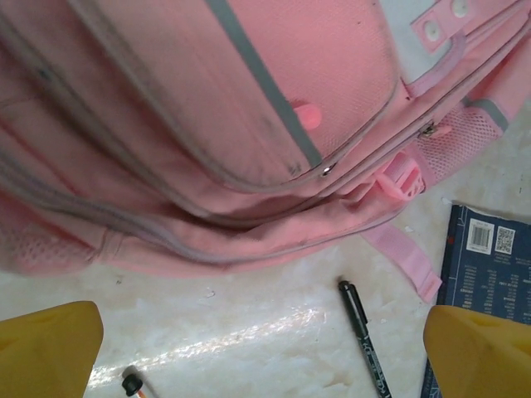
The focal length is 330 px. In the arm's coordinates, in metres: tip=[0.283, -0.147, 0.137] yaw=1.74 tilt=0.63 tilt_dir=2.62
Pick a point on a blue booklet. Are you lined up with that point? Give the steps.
Blue booklet: pixel (489, 274)
Spot straight below the gripper: (197, 272)
Gap right in the image: about 0.288 m
Gap up in the image: about -0.030 m
Image right, in the arm's axes = (cos(yaw), sin(yaw)) = (cos(1.74), sin(1.74)) = (-0.168, 0.986)
Image up, in the arm's axes = (-sin(yaw), cos(yaw)) = (-0.986, -0.168)
Move = gap right * image right + gap up * image up = 0.288 * (-0.168, 0.986) + (-0.030) * (-0.986, -0.168) = (-0.019, 0.289) m
Goal = tip + move = (0.283, -0.147) + (-0.019, 0.289) = (0.264, 0.142) m
Length of the move = sqrt((-0.019)^2 + 0.289^2) = 0.290 m
Lined up (within 0.02 m)? 0.290 >= 0.02, so no
